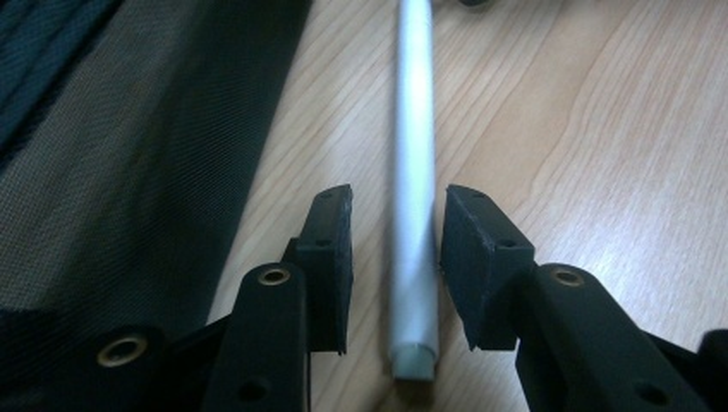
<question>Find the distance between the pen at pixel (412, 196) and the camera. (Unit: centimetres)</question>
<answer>approximately 9.7 centimetres</answer>
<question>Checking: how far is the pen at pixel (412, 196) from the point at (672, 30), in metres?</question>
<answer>approximately 0.131 metres</answer>
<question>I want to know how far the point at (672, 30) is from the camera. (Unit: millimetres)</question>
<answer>approximately 141 millimetres</answer>
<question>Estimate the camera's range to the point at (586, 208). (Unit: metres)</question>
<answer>approximately 0.114 metres</answer>
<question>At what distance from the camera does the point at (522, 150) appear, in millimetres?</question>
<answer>approximately 124 millimetres</answer>
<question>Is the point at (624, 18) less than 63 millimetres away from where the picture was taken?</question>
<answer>no</answer>
